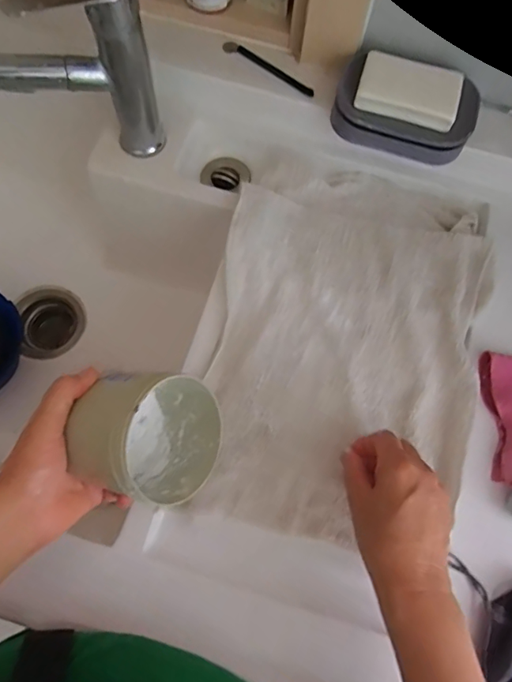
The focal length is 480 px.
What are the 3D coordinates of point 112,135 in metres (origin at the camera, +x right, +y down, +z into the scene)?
(-0.169, -0.243, 0.570)

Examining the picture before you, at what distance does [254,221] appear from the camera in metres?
0.52

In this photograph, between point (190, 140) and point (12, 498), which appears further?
point (190, 140)

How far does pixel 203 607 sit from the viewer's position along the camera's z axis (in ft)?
1.33

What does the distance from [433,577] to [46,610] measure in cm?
30.1

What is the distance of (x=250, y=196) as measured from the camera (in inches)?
20.73

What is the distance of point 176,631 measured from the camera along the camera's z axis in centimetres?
39.9

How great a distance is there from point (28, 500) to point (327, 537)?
24.7cm

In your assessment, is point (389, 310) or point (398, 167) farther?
point (398, 167)

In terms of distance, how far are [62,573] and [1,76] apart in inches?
17.37

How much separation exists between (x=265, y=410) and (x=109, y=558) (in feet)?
0.61

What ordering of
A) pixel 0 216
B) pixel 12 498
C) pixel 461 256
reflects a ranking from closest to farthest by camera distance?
pixel 12 498 → pixel 461 256 → pixel 0 216

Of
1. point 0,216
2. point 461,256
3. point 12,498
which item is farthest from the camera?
point 0,216

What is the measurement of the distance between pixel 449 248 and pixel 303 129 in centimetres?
21.1

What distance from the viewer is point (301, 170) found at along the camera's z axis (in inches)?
22.14

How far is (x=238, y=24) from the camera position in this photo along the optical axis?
56.6 cm

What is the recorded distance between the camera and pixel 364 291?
0.51 meters

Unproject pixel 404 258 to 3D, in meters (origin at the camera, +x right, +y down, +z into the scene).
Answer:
(0.161, -0.090, 0.524)

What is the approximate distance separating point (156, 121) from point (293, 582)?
1.602 feet

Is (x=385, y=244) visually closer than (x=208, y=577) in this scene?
No

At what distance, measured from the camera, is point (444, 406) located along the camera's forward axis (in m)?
0.48

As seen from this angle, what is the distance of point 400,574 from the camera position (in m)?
0.33

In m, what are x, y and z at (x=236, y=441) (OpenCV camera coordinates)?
(-0.018, 0.095, 0.455)
